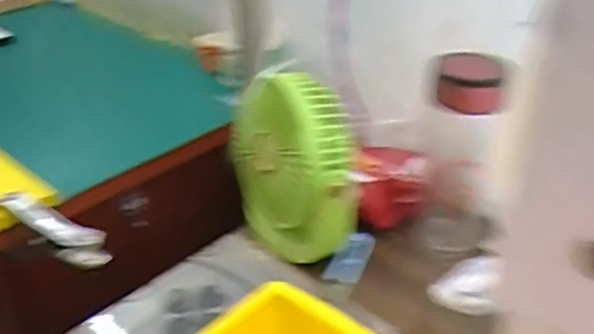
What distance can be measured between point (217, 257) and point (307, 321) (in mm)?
175

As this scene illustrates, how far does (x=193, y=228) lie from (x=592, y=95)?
625 mm

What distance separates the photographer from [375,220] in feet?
2.053

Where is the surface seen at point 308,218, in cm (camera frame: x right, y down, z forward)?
(1.0, 4.6, 55.5)

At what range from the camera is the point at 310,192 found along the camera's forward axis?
0.535 meters

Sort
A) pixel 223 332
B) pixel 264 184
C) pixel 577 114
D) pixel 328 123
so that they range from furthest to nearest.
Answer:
pixel 264 184 > pixel 328 123 > pixel 223 332 > pixel 577 114

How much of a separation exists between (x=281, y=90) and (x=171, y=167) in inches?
7.40

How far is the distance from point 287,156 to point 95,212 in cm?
21.3

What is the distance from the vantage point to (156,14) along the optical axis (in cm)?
124.1

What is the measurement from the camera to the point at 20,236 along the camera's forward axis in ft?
1.834

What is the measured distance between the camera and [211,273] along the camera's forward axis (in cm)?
61.5

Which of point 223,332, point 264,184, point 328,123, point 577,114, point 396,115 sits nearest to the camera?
point 577,114

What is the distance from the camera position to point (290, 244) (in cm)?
58.6

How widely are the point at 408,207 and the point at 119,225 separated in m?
0.313

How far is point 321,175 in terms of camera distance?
1.750ft

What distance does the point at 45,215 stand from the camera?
535mm

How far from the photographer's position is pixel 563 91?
22.3cm

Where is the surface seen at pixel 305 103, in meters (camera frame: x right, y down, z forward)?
(0.007, -0.055, 0.541)

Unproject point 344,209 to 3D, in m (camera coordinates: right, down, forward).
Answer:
(0.043, 0.039, 0.564)

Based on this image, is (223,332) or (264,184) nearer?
(223,332)

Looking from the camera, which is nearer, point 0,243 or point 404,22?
point 0,243

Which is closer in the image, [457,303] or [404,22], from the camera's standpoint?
[457,303]

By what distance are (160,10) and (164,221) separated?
0.635m
